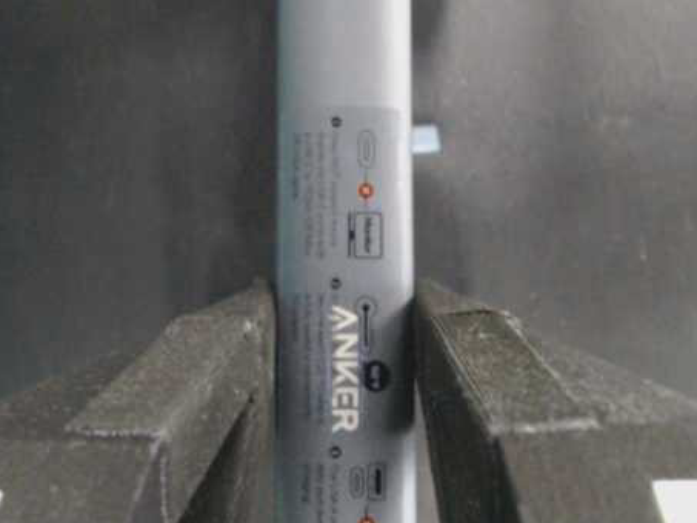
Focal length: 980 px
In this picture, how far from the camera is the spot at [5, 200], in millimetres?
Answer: Approx. 188 millimetres
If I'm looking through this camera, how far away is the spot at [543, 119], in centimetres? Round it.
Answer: Approx. 19 centimetres
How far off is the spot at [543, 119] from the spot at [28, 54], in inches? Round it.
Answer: Approx. 4 inches
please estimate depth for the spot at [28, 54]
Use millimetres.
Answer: Approx. 186 millimetres
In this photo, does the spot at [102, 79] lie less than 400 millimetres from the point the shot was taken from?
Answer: Yes
